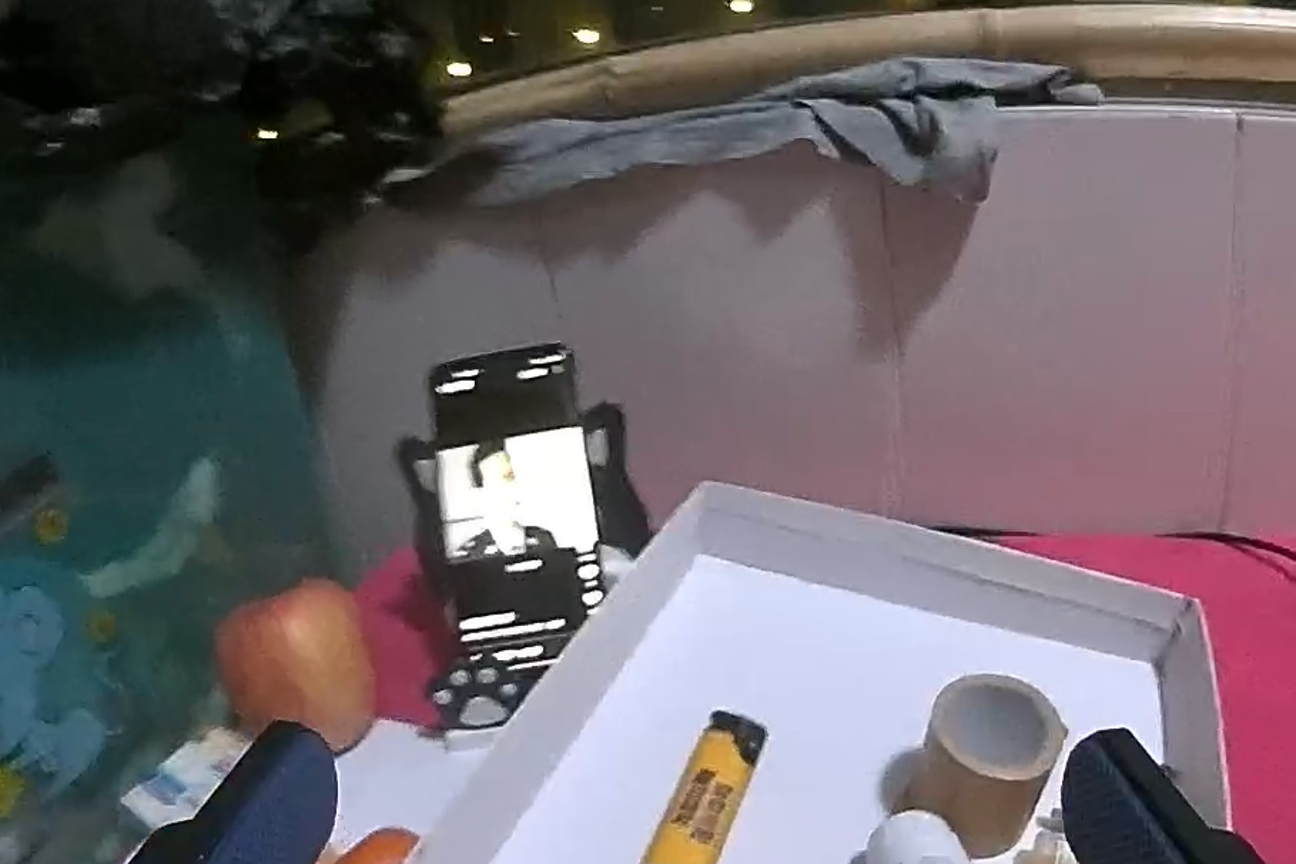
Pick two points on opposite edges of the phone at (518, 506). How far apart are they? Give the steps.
Real span ≈ 7.6 cm
Edges: (440, 518), (594, 496)
Span in pixels = √((594 - 440)² + (518 - 496)²) = 156 px
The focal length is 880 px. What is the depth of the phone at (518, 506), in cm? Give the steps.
Depth = focal length · real span / span in pixels = 880 · 7.6 / 156 = 42.9 cm
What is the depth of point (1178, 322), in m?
0.424
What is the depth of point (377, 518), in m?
0.617
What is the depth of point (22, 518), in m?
0.305
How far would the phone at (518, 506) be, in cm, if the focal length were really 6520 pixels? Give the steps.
Depth = focal length · real span / span in pixels = 6520 · 7.6 / 156 = 317.6 cm
